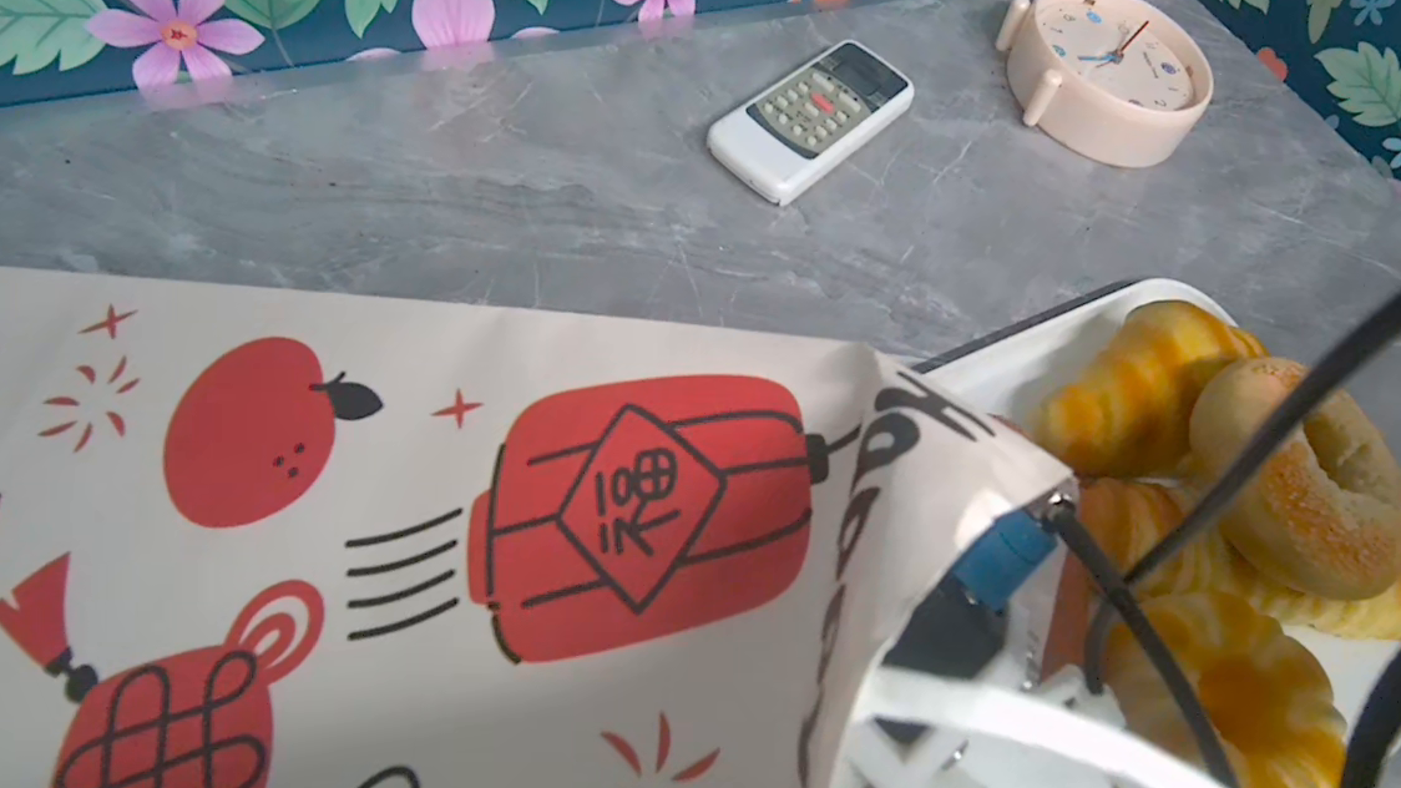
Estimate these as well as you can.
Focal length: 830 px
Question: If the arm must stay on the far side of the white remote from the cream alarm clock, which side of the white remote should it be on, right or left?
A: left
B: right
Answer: A

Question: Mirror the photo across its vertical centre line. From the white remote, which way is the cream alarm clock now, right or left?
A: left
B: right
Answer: A

